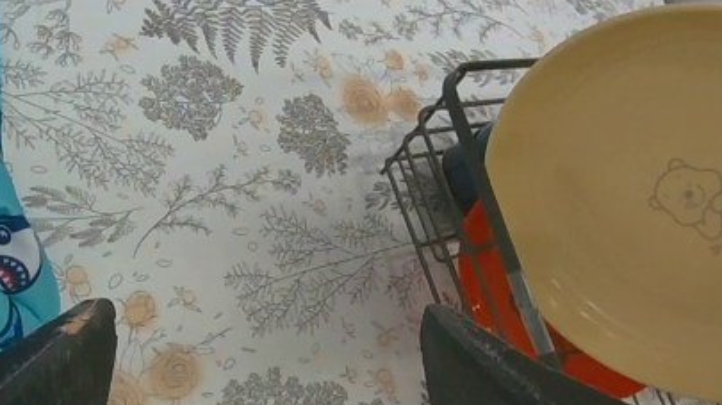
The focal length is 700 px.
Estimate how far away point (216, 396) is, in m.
0.386
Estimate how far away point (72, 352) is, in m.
0.120
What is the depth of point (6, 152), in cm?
37.2
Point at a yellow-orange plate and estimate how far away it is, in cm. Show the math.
Position in the image: (672, 157)
Opposite edges: (672, 6), (672, 389)
Span in pixels = 389 - 6 = 383 px
Real span ≈ 16.8 cm
Distance from the camera = focal length · real span / span in pixels = 700 · 16.8 / 383 = 30.7 cm
